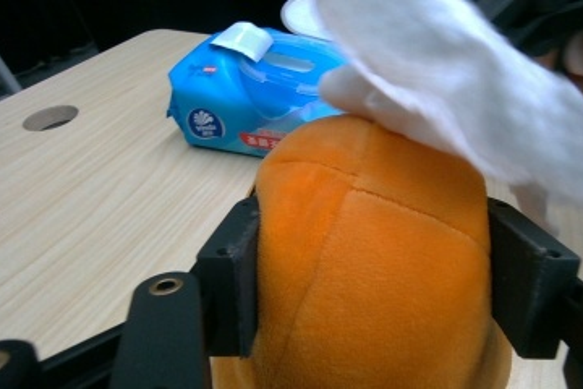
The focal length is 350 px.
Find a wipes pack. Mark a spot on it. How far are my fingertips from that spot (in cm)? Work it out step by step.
Where the fingertips would meet: at (368, 218), depth ≈ 11.4 cm
Wipes pack: at (243, 80), depth ≈ 27.7 cm
Ahead = object depth − fingertip depth = 27.7 − 11.4 = 16.3 cm
Right of the fingertips ≈ -8.4 cm
Down from the fingertips ≈ -9.8 cm
Total distance = √(ahead² + right² + down²) = √(16.3² + (-8.4)² + (-9.8)²) = 20.8 cm
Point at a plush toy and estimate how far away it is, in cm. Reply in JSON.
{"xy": [374, 266], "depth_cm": 7.4}
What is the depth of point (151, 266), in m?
0.229
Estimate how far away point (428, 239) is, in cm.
7.8
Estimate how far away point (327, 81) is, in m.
0.101
